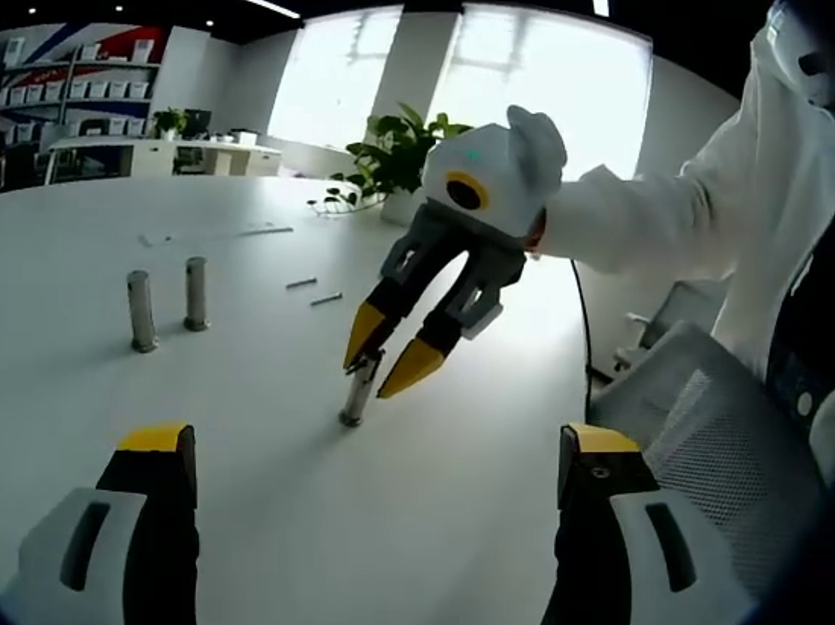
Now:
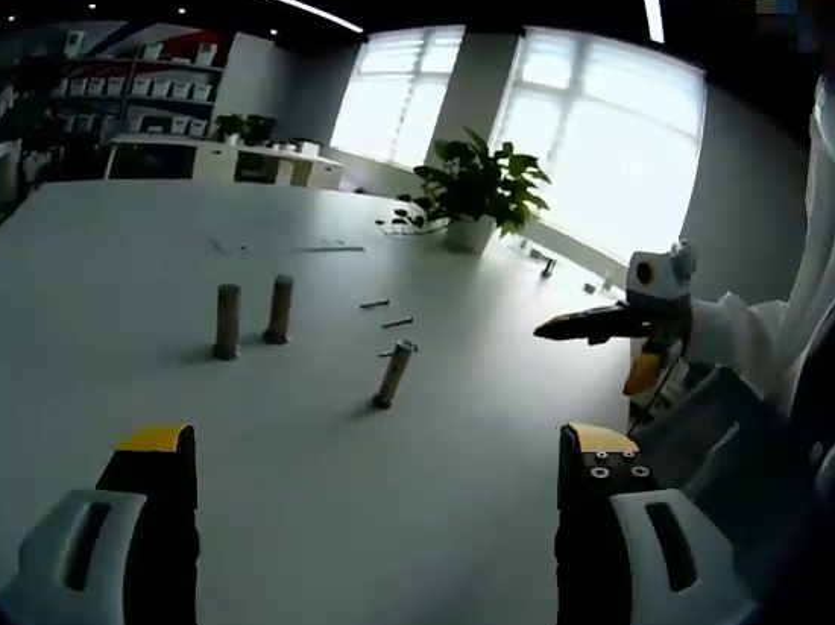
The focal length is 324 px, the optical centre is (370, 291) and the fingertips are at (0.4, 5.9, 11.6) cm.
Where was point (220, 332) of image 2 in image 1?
[135, 324]
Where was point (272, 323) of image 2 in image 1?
[190, 310]
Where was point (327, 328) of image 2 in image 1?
[252, 311]
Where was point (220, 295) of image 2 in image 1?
[130, 284]
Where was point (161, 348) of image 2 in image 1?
[84, 346]
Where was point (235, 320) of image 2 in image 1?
[147, 310]
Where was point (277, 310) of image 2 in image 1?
[192, 295]
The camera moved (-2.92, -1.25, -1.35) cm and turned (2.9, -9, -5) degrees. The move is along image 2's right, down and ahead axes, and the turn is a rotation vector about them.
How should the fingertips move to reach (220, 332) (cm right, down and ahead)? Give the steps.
Match in image 1: (135, 324)
Lens distortion: too large to triangulate
Depth ≈ 25.2 cm
Right of the camera ≈ -12.7 cm
Down from the camera ≈ 3.6 cm
From the fingertips = (right, down, depth) - fingertips = (-12.7, 3.6, 25.2) - (0.4, 5.9, 11.6) = (-13.1, -2.3, 13.6) cm
Between the fingers? no
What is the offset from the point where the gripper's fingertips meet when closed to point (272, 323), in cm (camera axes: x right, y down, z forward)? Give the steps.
Match in image 1: (190, 310)
Lens distortion: too large to triangulate
Depth ≈ 29.9 cm
Right of the camera ≈ -9.4 cm
Down from the camera ≈ 3.1 cm
From the fingertips = (right, down, depth) - fingertips = (-9.4, 3.1, 29.9) - (0.4, 5.9, 11.6) = (-9.8, -2.8, 18.3) cm
Between the fingers? no
